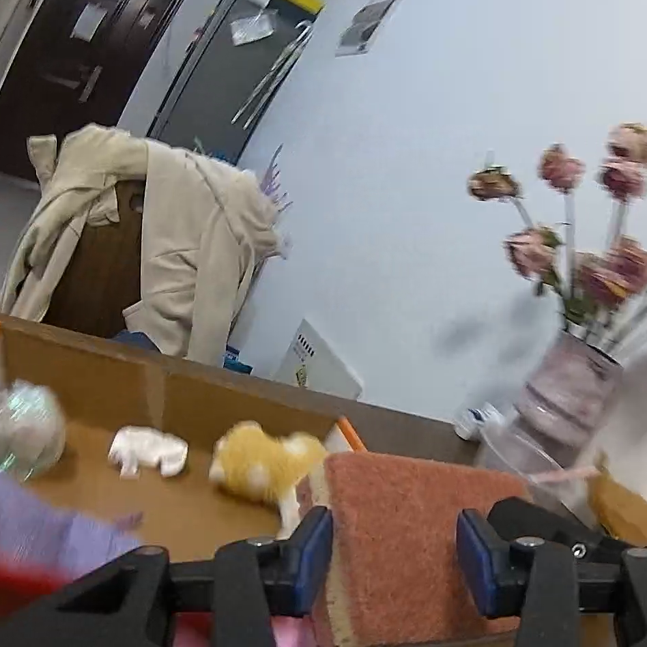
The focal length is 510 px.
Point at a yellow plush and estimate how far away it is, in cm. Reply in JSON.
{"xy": [258, 467], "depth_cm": 39.4}
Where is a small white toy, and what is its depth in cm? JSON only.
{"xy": [136, 446], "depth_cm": 36.5}
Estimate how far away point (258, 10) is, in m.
2.15
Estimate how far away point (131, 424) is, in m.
0.39
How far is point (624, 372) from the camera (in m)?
0.78
